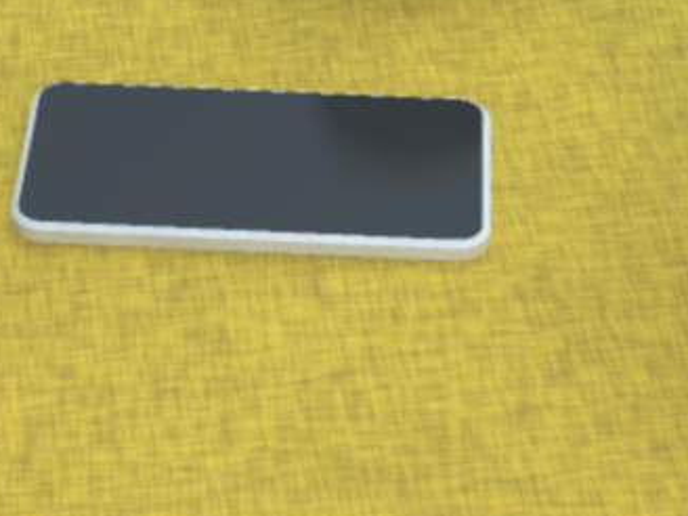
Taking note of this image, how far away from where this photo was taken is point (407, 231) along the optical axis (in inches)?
29.70

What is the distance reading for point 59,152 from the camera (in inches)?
30.59

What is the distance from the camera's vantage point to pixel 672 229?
0.770m

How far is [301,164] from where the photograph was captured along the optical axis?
77.6 centimetres

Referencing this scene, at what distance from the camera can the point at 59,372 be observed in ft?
2.357
